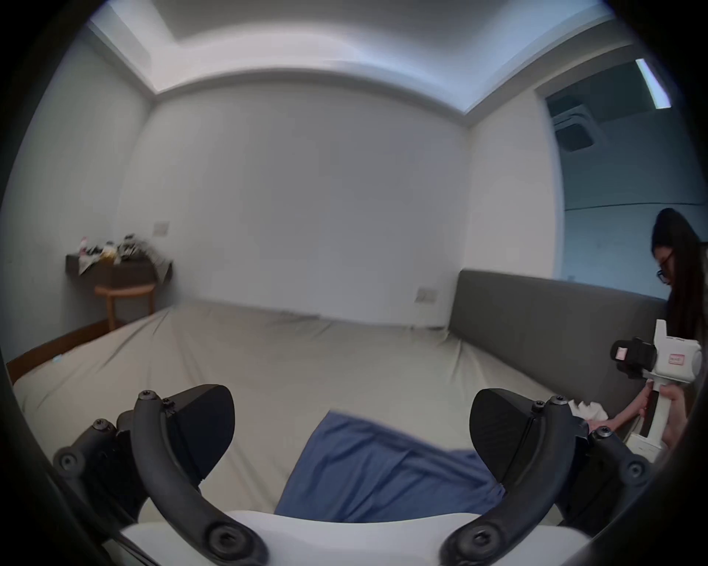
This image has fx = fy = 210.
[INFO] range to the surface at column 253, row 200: 1.29 metres
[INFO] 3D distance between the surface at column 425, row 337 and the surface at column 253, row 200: 1.51 metres
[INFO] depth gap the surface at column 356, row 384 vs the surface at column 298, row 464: 0.37 metres
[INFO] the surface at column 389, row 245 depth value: 1.48 metres
